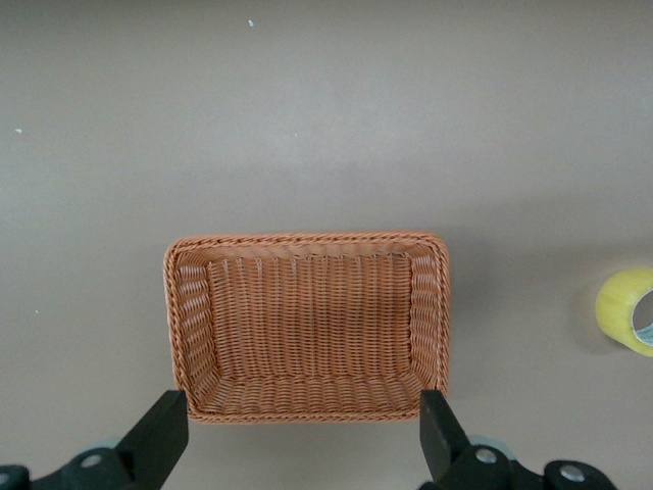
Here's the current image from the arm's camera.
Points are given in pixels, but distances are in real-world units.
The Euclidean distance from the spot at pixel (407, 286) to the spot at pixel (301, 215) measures 17.0 centimeters.
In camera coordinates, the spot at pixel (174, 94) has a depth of 50.3 centimeters.
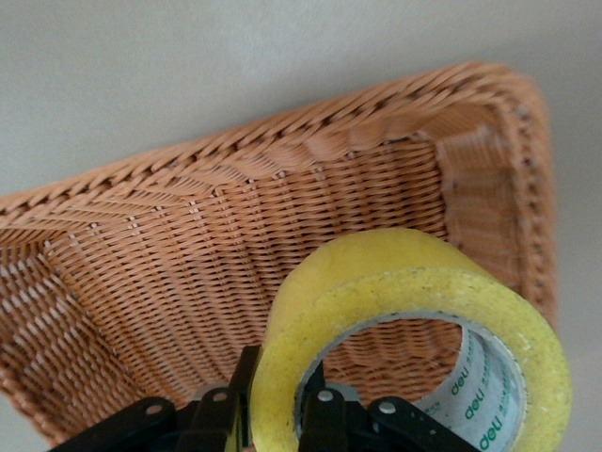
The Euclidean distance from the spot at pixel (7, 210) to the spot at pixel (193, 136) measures 10.4 centimeters.
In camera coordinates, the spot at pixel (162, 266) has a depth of 26.0 centimeters.
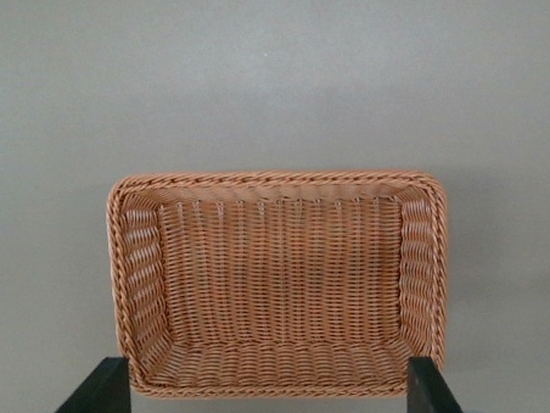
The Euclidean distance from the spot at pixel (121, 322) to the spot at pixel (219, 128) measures 23.0 centimeters.
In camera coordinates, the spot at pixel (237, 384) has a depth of 51.8 centimeters.
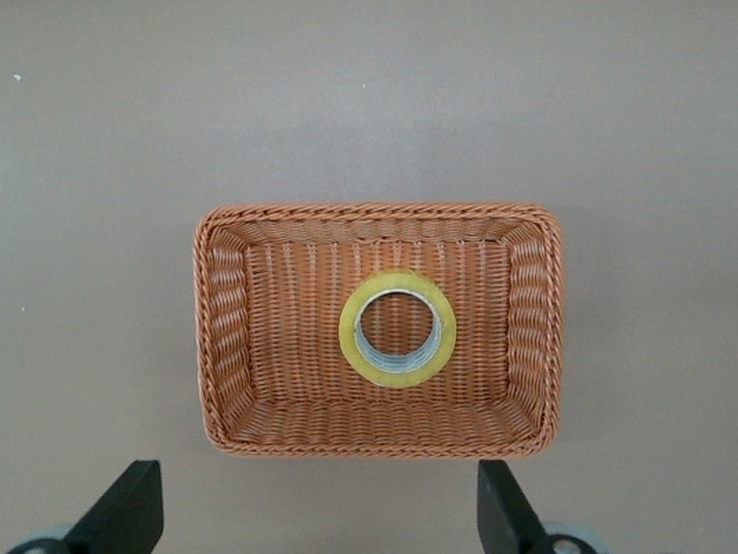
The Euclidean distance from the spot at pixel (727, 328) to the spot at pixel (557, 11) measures 36.9 centimeters.
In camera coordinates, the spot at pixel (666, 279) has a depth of 55.9 centimeters.
